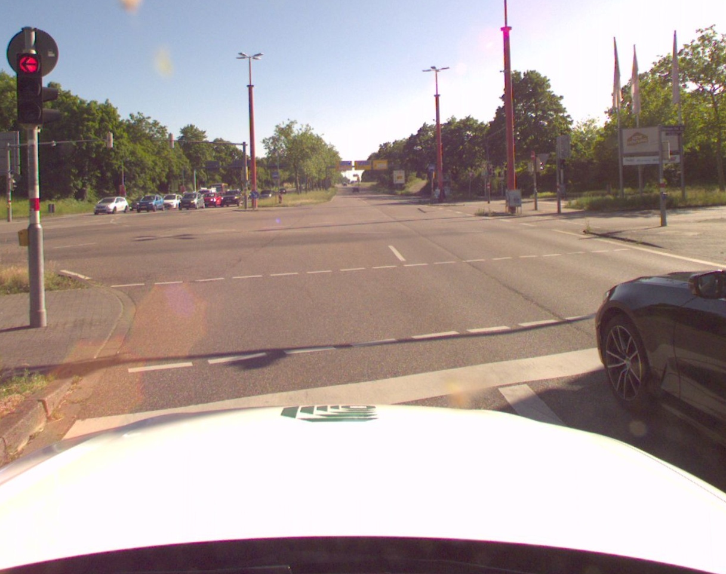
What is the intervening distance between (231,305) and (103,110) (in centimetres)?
6340

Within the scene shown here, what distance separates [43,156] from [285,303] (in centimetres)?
6134

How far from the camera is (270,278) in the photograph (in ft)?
33.7

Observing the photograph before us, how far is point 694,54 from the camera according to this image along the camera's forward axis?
121 ft

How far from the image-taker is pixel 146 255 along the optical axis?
13.7 metres

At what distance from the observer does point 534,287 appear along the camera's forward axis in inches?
360

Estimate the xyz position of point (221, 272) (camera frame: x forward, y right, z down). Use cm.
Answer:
(1106, -273, -28)

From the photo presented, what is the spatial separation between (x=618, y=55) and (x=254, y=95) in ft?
89.2

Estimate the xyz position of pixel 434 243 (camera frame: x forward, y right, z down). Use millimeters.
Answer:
(15903, 1904, -1196)

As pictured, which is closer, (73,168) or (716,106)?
(716,106)

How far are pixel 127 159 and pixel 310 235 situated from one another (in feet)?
190

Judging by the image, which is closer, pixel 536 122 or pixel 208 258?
pixel 208 258

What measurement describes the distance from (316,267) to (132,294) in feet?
12.3

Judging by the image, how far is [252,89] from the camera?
45.7 metres

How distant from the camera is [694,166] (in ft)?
237

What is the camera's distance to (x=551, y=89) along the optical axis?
66673 mm

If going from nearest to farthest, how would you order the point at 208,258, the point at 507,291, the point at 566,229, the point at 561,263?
the point at 507,291 → the point at 561,263 → the point at 208,258 → the point at 566,229

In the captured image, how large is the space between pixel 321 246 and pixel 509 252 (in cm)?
476

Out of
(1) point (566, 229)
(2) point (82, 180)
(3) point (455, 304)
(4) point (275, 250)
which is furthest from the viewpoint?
(2) point (82, 180)

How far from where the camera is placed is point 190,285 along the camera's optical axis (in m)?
9.59

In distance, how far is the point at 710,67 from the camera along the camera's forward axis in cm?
3476

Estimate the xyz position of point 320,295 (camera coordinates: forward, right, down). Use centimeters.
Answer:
(868, -64, 10)

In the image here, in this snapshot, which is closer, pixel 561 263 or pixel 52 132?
pixel 561 263
